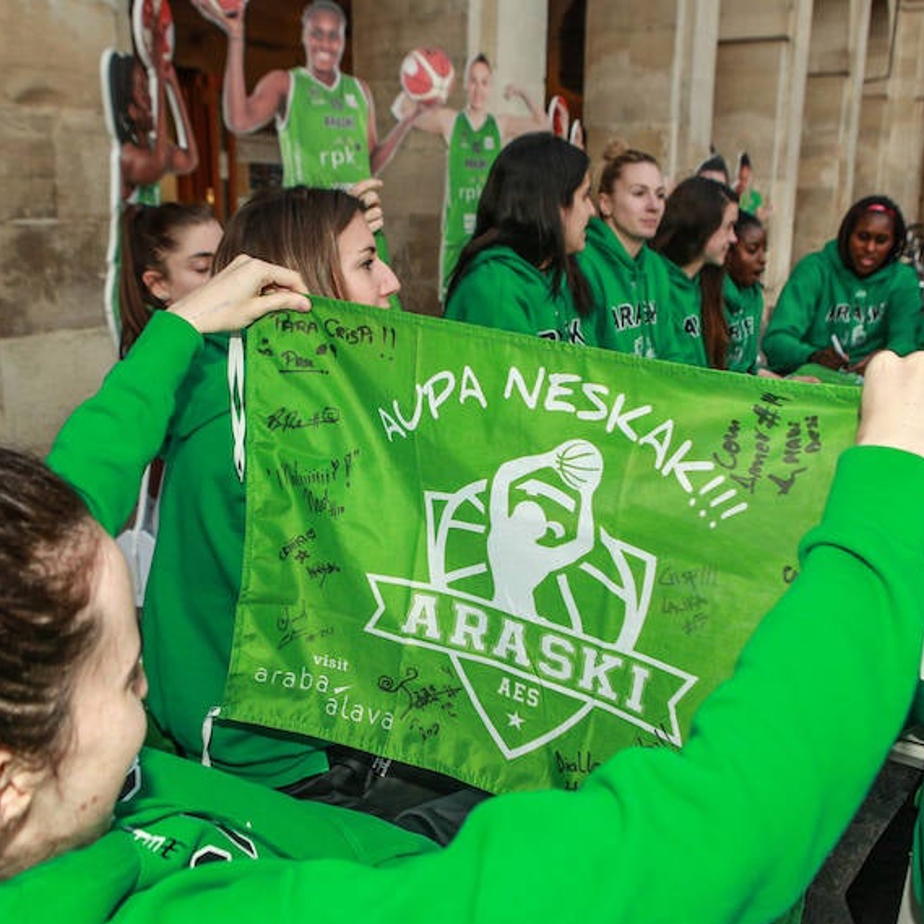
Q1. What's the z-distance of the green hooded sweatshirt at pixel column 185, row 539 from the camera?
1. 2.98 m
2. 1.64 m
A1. 2

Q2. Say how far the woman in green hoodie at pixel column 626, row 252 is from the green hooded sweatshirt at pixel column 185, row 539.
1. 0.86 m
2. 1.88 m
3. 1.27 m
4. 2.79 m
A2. 2

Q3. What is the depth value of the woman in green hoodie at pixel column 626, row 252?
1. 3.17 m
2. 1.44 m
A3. 1

